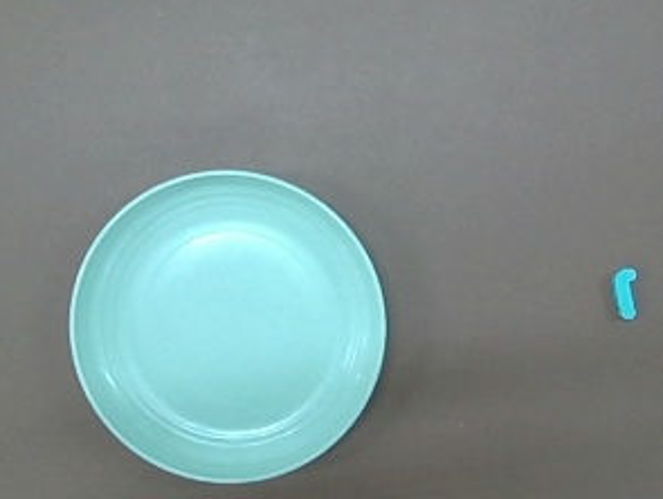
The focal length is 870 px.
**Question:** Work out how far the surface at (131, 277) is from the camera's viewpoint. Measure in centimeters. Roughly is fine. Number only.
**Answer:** 56

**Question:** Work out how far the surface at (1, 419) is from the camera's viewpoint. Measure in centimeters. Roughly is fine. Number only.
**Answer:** 57

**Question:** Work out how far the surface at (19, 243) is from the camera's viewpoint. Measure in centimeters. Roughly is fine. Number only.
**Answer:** 57

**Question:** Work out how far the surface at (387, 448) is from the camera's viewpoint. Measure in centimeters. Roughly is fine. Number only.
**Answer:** 57

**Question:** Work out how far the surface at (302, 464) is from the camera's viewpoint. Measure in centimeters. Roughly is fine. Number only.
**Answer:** 57

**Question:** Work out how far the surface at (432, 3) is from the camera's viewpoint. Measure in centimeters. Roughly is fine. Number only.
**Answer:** 56

